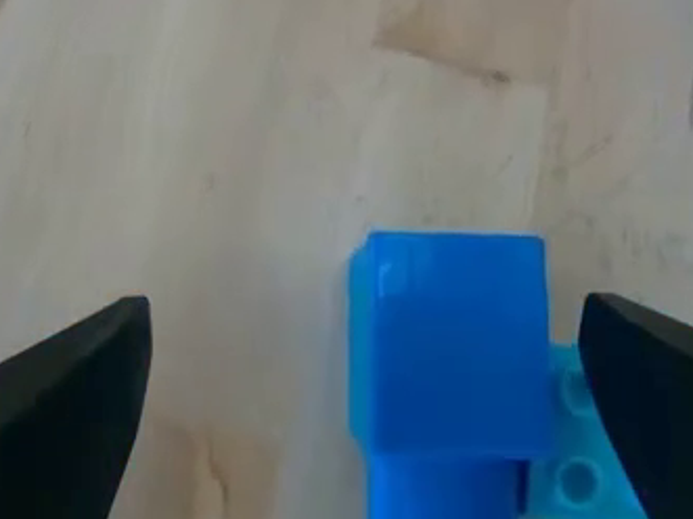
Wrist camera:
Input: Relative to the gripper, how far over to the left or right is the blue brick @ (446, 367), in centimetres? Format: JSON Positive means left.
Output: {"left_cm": -1.3}
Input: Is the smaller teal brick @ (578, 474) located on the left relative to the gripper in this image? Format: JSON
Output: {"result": false}
